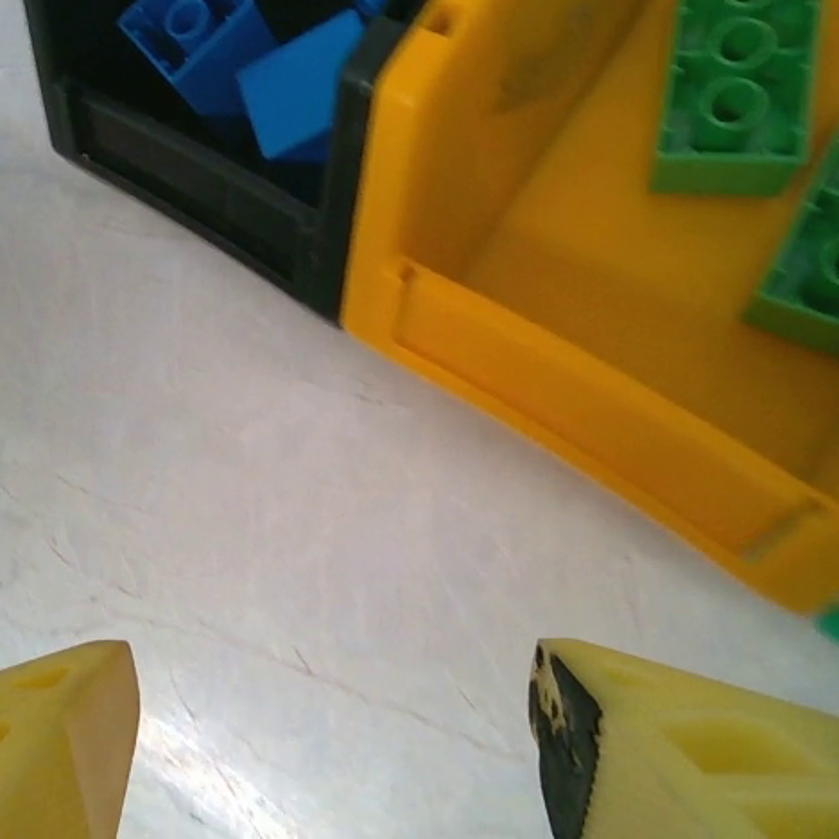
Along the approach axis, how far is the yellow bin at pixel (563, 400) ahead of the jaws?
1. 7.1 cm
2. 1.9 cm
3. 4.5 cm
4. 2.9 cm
1
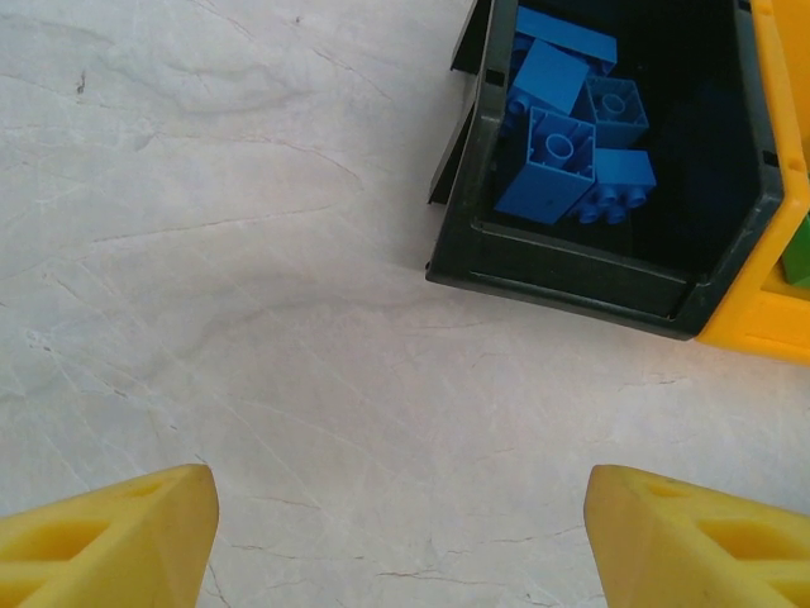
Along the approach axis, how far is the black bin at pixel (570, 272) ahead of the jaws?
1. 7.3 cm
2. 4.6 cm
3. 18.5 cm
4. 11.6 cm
4
